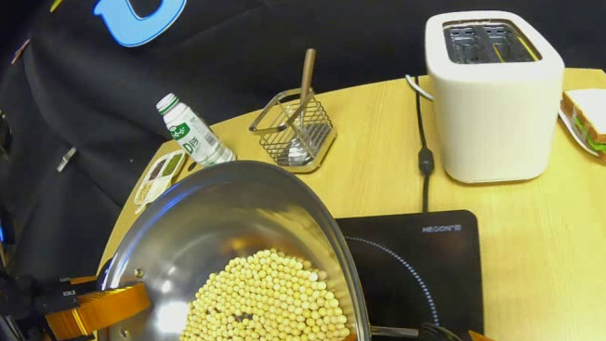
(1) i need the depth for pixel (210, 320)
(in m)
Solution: About 0.225 m.
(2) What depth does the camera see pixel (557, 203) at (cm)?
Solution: Close to 22.8 cm.
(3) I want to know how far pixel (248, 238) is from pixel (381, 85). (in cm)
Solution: About 46.4 cm.
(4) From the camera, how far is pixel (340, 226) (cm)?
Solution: 29.7 cm from the camera.
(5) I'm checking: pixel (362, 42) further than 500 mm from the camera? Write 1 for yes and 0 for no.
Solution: 1
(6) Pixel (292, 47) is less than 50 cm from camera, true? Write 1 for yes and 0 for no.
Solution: 0
